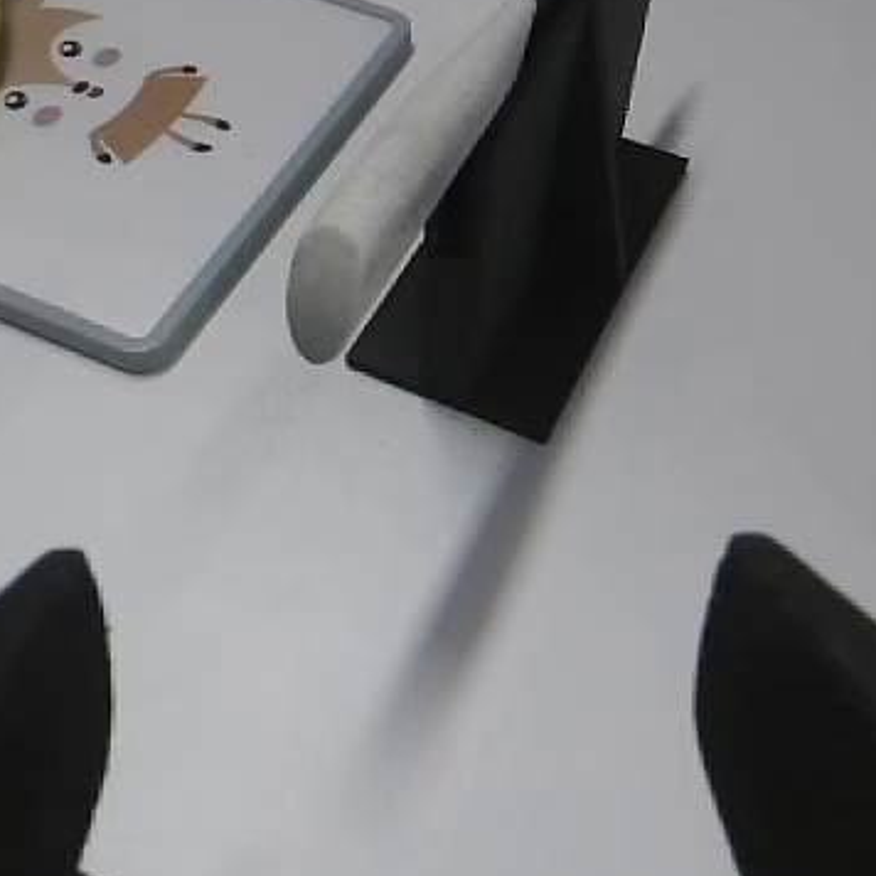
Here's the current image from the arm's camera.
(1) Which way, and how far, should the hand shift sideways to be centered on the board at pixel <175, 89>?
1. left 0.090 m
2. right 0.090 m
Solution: 1
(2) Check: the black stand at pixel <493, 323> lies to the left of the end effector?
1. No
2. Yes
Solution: 1
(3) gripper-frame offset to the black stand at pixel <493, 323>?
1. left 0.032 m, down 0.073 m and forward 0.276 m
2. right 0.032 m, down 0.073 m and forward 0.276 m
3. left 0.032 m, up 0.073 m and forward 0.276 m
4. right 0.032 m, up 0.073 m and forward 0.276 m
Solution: 2
